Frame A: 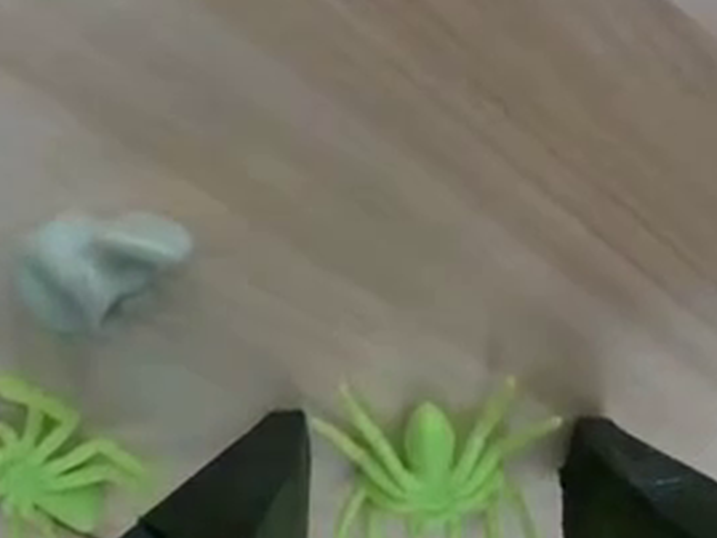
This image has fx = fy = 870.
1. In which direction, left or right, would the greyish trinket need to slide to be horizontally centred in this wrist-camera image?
right
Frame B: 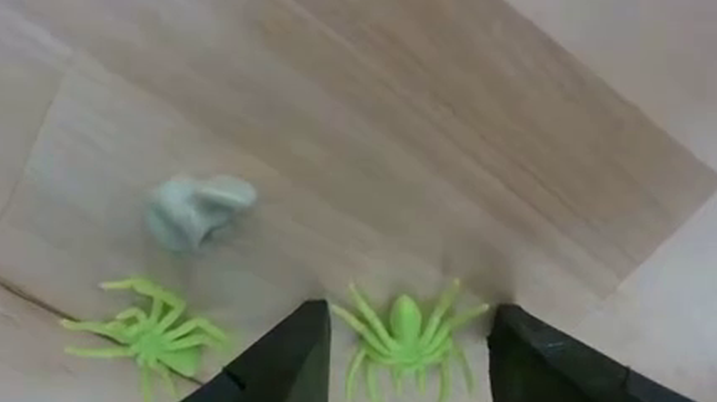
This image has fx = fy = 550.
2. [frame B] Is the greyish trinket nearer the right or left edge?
left
